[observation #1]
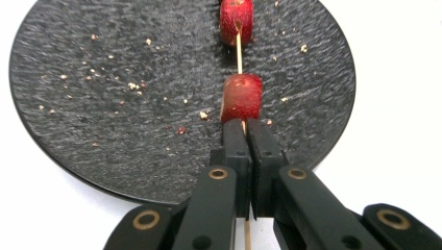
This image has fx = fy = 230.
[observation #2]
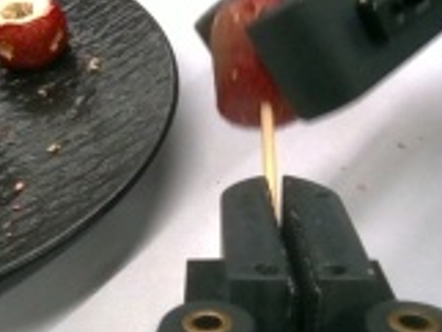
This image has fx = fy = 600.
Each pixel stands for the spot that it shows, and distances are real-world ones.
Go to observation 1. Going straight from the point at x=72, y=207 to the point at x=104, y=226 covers 2.0 centimetres.
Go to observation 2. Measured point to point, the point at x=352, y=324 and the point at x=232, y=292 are 1.5 centimetres apart.
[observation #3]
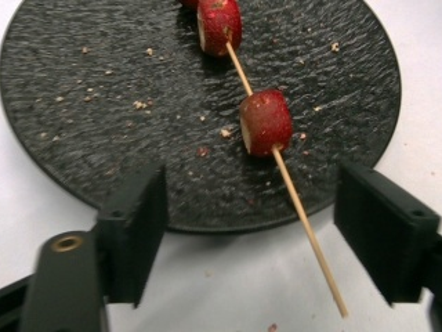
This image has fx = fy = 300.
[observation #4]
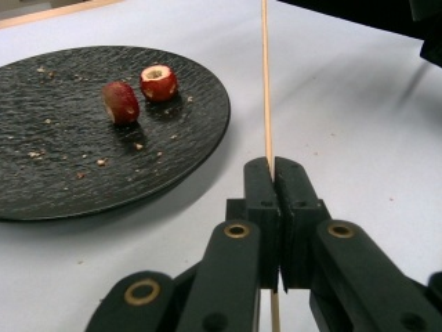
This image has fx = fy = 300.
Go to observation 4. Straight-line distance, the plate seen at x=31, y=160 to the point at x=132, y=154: 6.5 centimetres.
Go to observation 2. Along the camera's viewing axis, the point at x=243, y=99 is 12.7 centimetres out.
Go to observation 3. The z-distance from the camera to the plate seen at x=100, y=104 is 14.7 centimetres.
